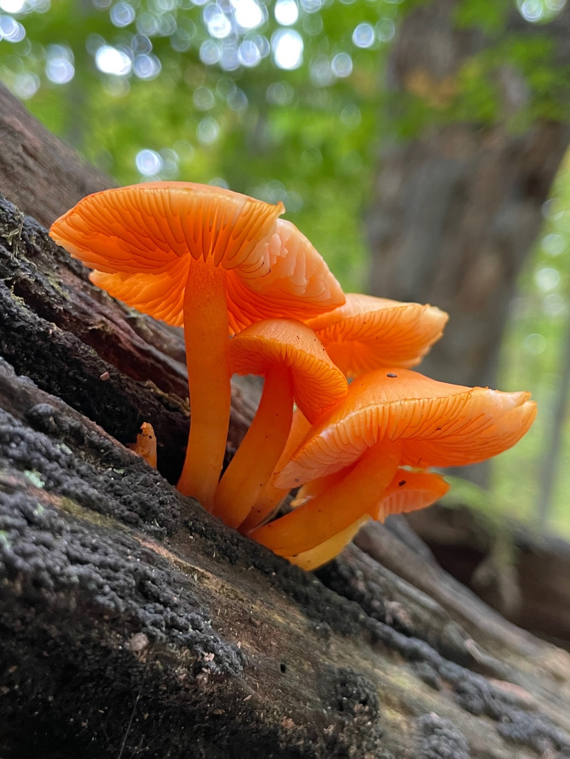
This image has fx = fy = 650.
### please estimate depth for the orange mushroom at (199, 284)
No need to be exact.
Roughly 10 cm from the viewpoint.

### Quick question, how long is the mushroom stem at (205, 381)? No need to be exact.
I'd put the mushroom stem at (205, 381) at 4 cm.

### Length of the orange mushroom at (199, 284) (longest side)? No need to be exact.
It comes to about 5 cm.

